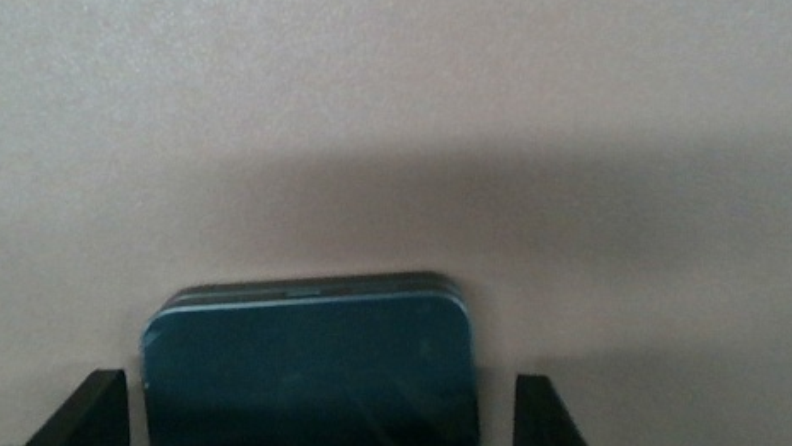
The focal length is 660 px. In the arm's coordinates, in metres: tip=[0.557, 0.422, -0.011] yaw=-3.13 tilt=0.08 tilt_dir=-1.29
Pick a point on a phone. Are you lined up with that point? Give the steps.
Phone: pixel (315, 421)
Where the gripper would land: (327, 390)
Error right in the picture ≈ -0.001 m
Error up in the picture ≈ 0.002 m
Picture right, in the arm's axes = (cos(yaw), sin(yaw)) = (cos(-3.13), sin(-3.13)) = (-1.000, -0.012)
Picture up, in the arm's axes = (-sin(yaw), cos(yaw)) = (0.012, -1.000)
Move = error right × picture right + error up × picture up = -0.001 × (-1.000, -0.012) + 0.002 × (0.012, -1.000) = (0.001, -0.002) m
New position = tip + move = (0.557, 0.422) + (0.001, -0.002) = (0.558, 0.420) m
Distance to move = √(0.001² + (-0.002)²) = 0.002 m
Lined up (within 0.02 m)? 0.002 < 0.02, so yes
